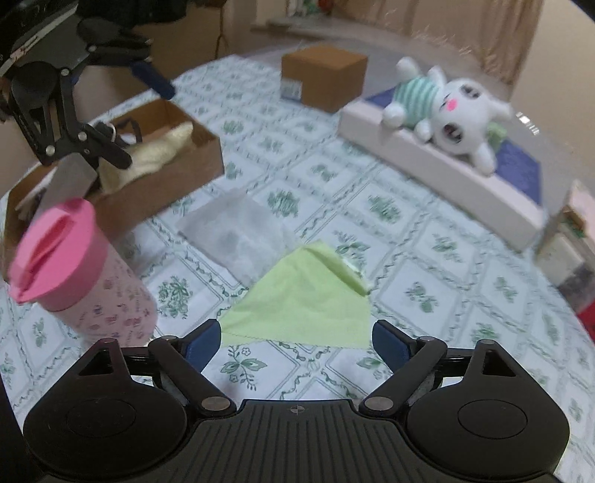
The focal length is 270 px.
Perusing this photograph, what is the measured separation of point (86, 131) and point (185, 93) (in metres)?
0.492

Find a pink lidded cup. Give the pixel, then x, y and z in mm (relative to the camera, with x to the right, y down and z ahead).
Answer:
(81, 267), at (-143, 7, 145)

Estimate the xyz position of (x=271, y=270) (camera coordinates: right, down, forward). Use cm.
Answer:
(-2.4, 1.3, 26.6)

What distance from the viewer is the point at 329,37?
1083 mm

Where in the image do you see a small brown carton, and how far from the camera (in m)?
(324, 76), 0.432 m

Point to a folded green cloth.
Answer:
[304,297]

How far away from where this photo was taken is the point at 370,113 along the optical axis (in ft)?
1.289

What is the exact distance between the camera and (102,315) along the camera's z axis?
7.10 inches

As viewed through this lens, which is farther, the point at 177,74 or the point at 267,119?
the point at 177,74

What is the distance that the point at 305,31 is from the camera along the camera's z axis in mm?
1119

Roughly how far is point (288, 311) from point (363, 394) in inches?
4.20

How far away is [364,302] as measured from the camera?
0.276m

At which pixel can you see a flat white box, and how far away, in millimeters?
[438,175], 355 millimeters

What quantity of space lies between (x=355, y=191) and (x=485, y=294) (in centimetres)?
21.9

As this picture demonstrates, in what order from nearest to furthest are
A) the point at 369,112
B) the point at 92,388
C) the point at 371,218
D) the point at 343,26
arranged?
the point at 92,388
the point at 371,218
the point at 369,112
the point at 343,26

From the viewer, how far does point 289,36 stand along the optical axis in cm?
119.5

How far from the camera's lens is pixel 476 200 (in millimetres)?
332

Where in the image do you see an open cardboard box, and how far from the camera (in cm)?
(167, 185), 31.2 cm

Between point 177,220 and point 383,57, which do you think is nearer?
point 177,220

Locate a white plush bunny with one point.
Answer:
(446,112)

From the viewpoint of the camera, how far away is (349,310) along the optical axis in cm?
27.1

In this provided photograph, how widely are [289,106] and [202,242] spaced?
13.91 inches

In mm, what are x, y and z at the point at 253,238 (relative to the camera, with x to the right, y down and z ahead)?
(-48, -21, 314)
